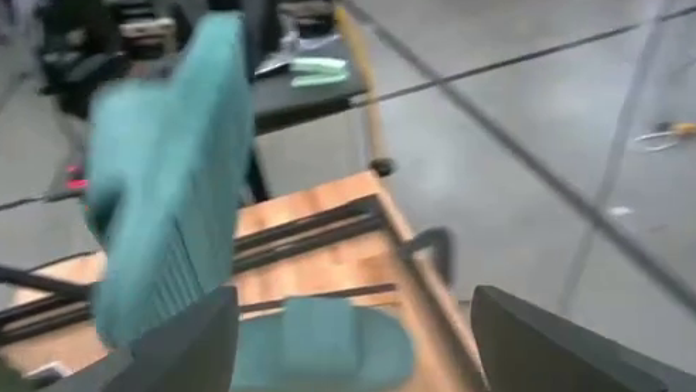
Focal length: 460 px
Would you say pixel <522, 132> sits under 100cm away from the camera? no
Which of pixel <300, 319> or pixel <176, 354> is the shorter distance from the camera? pixel <176, 354>
Tell me how far into the scene pixel <613, 113> sits, measured from the camera. I need it in centimetres. Leave out the unit. 257
Who is nearer to the camera, pixel <573, 266> or pixel <662, 48>? pixel <573, 266>
